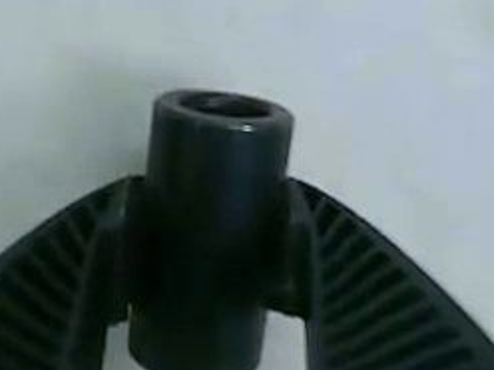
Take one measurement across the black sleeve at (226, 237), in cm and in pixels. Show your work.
Real size ~ 2.4 cm
Endpoints: (130, 237), (309, 237)
Apparent size = 309 - 130 = 179 px
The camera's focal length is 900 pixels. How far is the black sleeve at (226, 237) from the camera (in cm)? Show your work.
Depth = focal length * real size / apparent size = 900 * 2.4 / 179 = 12.1 cm
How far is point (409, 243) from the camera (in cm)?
13.5
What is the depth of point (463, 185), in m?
0.135
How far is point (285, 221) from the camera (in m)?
0.118
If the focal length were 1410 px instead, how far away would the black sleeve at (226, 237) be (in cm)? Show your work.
Depth = focal length * real size / apparent size = 1410 * 2.4 / 179 = 18.9 cm
